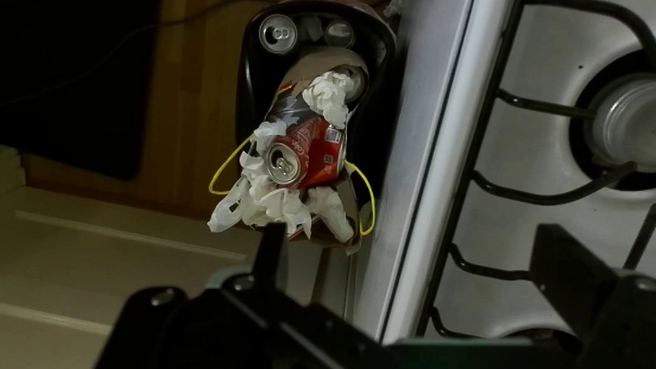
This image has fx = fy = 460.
Is distance camera to pixel (458, 166) smaller than 50 centimetres? Answer in JSON.
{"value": true}

Is distance camera to pixel (216, 58) smaller than 200 centimetres? Answer in JSON.
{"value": true}

Is distance camera to pixel (58, 360) smaller than 50 centimetres? Answer in JSON.
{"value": false}

Is distance camera to pixel (330, 193) smaller than 42 centimetres? Answer in JSON.
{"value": false}

Is distance camera to pixel (7, 234) smaller than 50 centimetres? Answer in JSON.
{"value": false}

Is distance camera to pixel (596, 214) smaller than 80 centimetres? Answer in JSON.
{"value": true}

